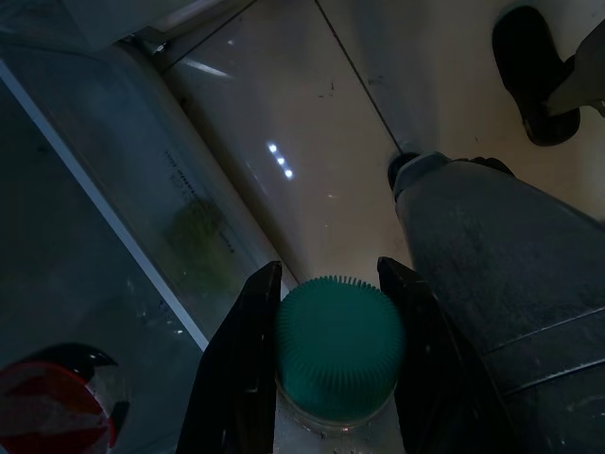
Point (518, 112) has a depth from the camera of 59 centimeters.
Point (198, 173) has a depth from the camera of 60 centimeters.
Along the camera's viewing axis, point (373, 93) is 59 centimeters out.
